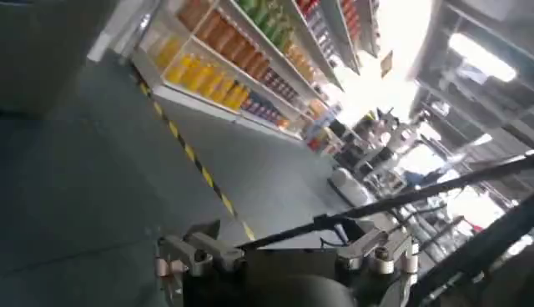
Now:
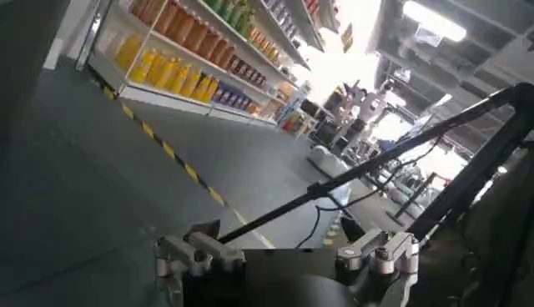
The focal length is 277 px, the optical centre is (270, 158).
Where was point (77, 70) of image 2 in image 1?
[119, 65]
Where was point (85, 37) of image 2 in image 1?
[131, 35]
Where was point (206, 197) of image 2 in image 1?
[218, 204]
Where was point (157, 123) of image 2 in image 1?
[183, 124]
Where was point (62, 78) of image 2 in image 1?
[104, 71]
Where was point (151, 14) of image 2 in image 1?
[195, 20]
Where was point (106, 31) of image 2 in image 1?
[151, 31]
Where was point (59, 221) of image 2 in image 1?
[70, 208]
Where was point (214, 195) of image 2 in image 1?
[226, 203]
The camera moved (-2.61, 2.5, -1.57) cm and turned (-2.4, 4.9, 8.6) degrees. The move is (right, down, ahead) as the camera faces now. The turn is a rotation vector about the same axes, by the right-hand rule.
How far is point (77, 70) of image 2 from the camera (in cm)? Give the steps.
Same point in image 1: (119, 65)
Lens distortion: small
With the camera's turn undone = (119, 65) rotated by (2.4, -4.9, -8.6) degrees = (70, 74)
Shift in x = 70 - 77 = -7 px, too small to triangulate
Depth ≈ 164.6 cm
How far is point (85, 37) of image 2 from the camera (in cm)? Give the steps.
Same point in image 1: (131, 35)
Lens distortion: small
With the camera's turn undone = (131, 35) rotated by (2.4, -4.9, -8.6) degrees = (78, 40)
Shift in x = 78 - 85 = -7 px, too small to triangulate
Depth ≈ 155.3 cm
